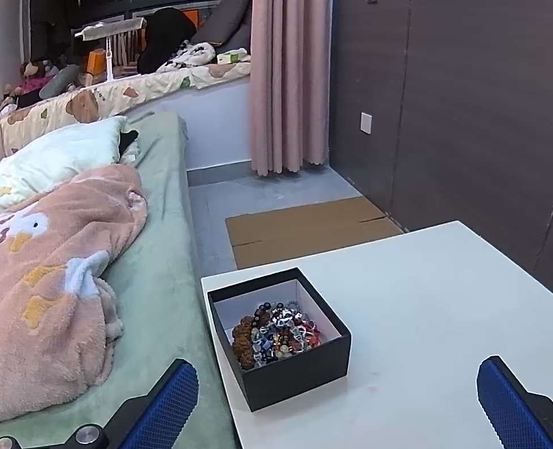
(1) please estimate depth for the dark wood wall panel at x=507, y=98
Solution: Along the camera's viewing axis, the dark wood wall panel at x=507, y=98 is 29.9 inches out.
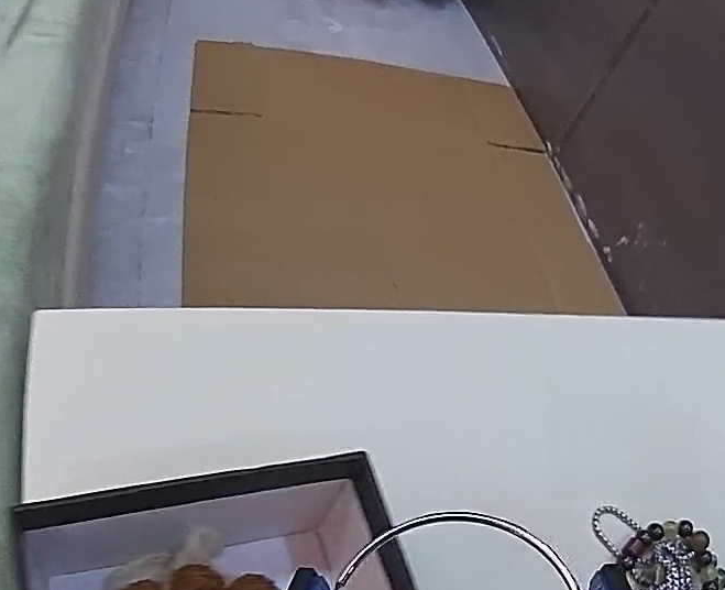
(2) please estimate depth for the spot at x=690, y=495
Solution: Along the camera's viewing axis, the spot at x=690, y=495 is 11.4 inches out.
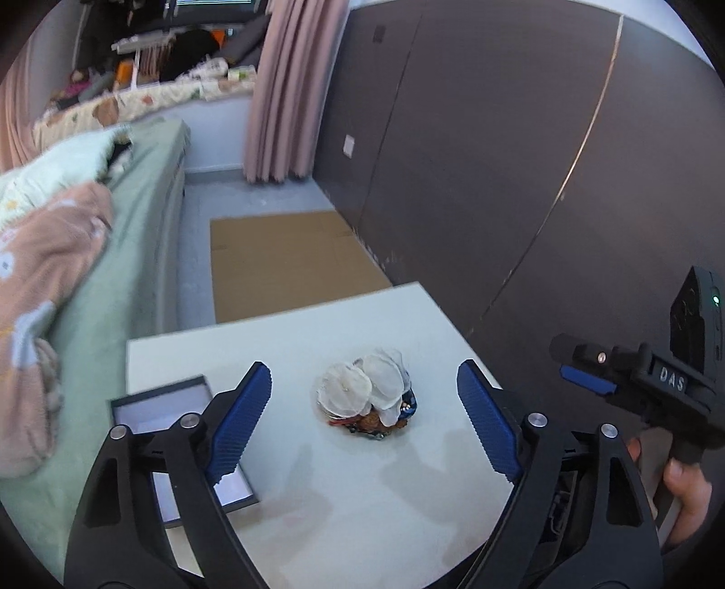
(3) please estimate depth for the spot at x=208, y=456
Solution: Along the camera's viewing axis, the spot at x=208, y=456 is 2.4 inches out.
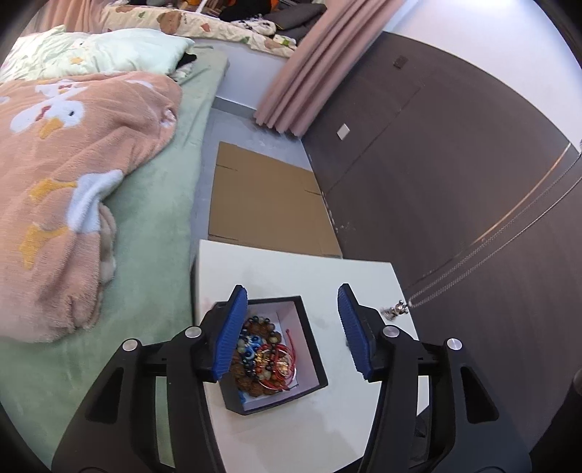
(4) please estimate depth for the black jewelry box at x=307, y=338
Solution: Along the camera's viewing axis, the black jewelry box at x=307, y=338 is 9.5 inches out.
